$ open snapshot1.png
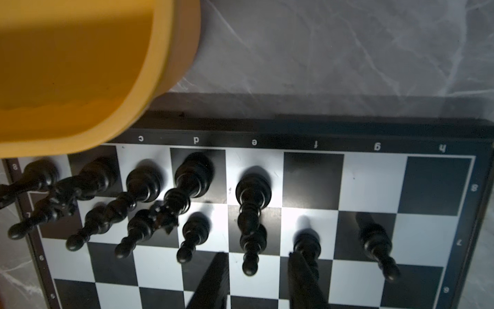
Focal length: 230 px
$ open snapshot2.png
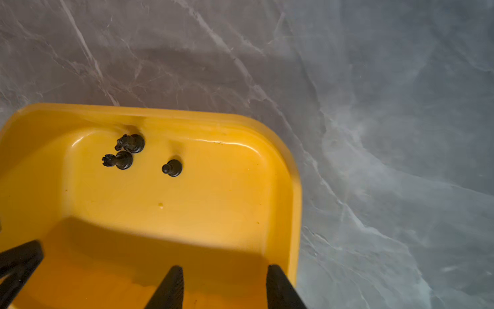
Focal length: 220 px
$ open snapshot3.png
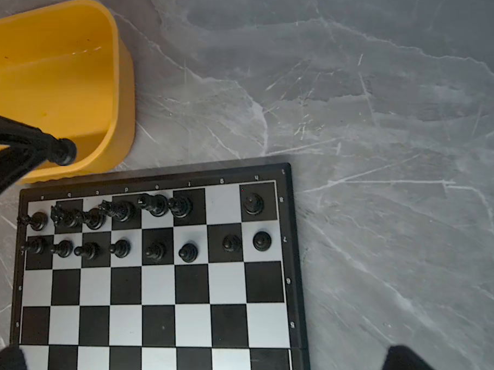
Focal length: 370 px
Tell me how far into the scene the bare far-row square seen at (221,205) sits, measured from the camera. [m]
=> ~0.335 m
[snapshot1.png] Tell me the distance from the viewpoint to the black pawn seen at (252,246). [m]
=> ~0.137 m
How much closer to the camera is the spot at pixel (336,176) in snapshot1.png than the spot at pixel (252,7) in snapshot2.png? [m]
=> 0.084 m
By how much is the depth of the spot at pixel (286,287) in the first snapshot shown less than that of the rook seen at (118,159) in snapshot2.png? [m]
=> 0.050 m
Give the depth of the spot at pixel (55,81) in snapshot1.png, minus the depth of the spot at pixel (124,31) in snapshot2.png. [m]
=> -0.079 m
